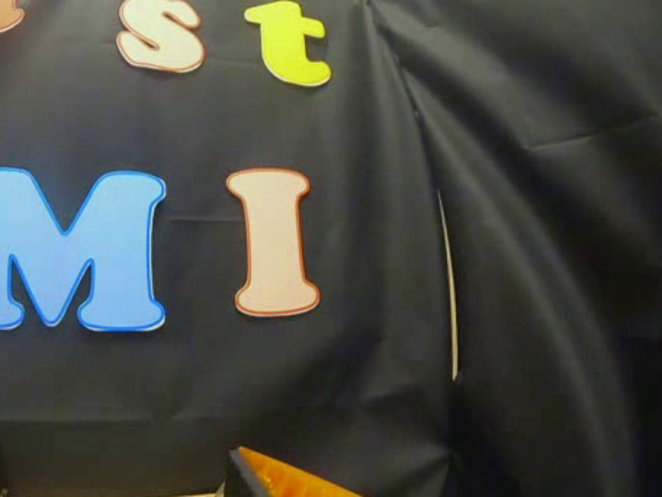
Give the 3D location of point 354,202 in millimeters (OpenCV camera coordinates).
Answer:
(52, -100, 932)

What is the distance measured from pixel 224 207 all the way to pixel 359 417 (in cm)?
51.3

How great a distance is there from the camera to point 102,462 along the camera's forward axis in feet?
1.92

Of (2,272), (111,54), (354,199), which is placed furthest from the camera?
(354,199)

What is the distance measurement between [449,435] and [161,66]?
3.366 feet

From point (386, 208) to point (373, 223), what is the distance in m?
0.05

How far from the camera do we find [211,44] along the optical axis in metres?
0.85

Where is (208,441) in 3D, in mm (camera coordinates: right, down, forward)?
(-175, 357, 685)

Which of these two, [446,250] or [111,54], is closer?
[111,54]

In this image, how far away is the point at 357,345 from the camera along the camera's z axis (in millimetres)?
870

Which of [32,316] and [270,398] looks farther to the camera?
[270,398]

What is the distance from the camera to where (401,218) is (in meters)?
0.97

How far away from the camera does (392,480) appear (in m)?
0.86

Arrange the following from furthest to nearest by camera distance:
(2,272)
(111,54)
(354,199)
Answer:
(354,199) → (111,54) → (2,272)

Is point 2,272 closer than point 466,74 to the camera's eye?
Yes

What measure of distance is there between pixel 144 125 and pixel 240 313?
39.1cm

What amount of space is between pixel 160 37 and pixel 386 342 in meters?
0.80

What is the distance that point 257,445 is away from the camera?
0.73 metres

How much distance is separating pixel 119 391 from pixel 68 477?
7.34 inches

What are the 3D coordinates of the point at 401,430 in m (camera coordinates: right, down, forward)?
(0.178, 0.399, 0.886)

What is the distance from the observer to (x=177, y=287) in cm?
68.9

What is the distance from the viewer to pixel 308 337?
810 millimetres

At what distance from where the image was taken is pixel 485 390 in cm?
87.8
